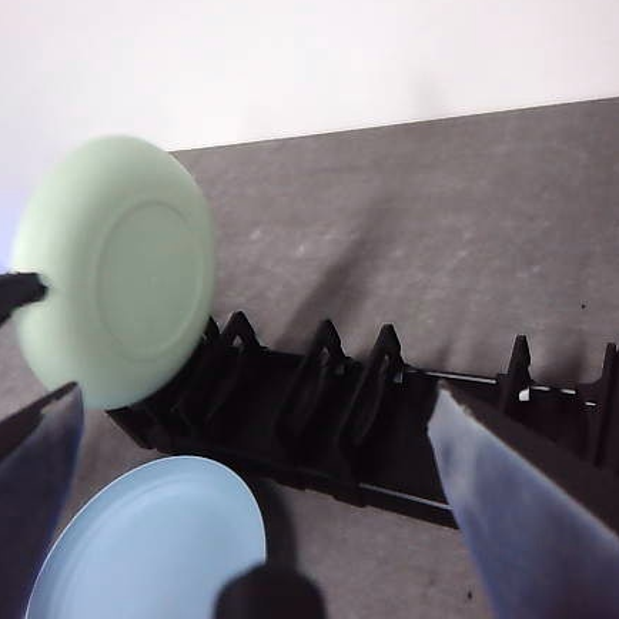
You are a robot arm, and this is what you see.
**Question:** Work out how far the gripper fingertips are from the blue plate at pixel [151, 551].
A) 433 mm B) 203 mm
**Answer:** A

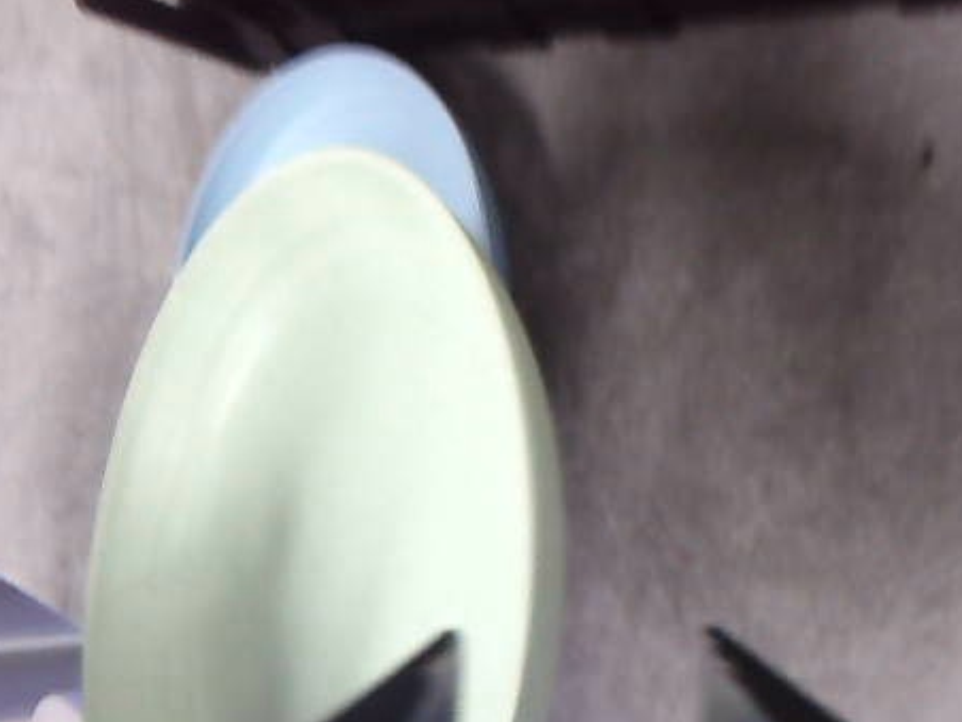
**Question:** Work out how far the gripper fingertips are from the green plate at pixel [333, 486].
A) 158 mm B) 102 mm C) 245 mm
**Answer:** A

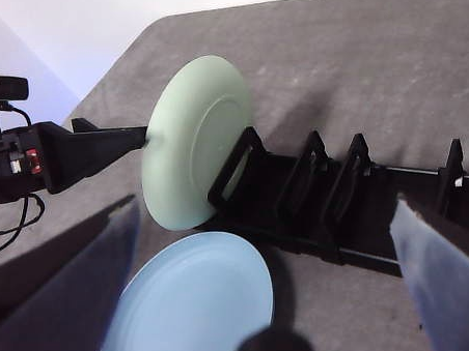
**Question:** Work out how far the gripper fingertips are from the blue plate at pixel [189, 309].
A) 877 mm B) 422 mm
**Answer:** B

